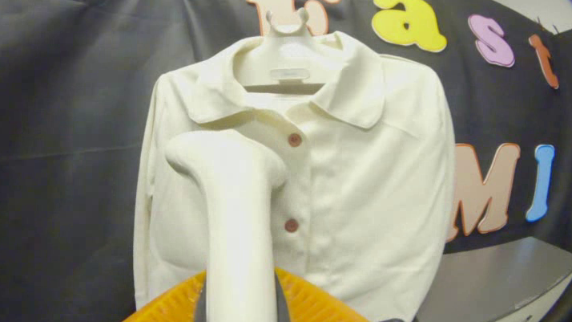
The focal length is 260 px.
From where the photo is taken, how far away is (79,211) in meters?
0.34

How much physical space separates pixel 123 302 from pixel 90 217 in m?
0.21

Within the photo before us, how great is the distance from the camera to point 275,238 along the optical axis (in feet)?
0.88

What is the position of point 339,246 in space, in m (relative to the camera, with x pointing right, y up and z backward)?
(0.058, -0.101, -0.260)

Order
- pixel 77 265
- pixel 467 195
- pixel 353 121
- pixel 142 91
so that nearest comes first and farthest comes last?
1. pixel 353 121
2. pixel 77 265
3. pixel 142 91
4. pixel 467 195

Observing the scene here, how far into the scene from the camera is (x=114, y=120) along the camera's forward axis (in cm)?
42.2

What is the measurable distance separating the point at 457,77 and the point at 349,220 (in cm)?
63.3

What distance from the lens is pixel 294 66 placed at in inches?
11.18

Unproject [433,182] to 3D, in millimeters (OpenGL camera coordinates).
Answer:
(163, -26, -256)

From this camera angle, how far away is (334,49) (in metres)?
0.28

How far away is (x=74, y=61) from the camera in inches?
13.16

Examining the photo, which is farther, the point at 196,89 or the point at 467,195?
the point at 467,195

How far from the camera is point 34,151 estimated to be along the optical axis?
10.91 inches

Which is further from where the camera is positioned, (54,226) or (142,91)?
(142,91)

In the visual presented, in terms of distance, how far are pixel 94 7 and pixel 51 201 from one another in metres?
0.46

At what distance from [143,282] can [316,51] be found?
1.355ft

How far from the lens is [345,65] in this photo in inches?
10.25

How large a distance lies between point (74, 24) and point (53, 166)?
326mm

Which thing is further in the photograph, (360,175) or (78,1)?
(78,1)

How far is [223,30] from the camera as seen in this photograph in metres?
0.61

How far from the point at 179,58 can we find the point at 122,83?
0.18 meters

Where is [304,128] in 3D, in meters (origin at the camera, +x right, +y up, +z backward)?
(0.019, 0.037, -0.263)

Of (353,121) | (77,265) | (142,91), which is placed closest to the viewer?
(353,121)
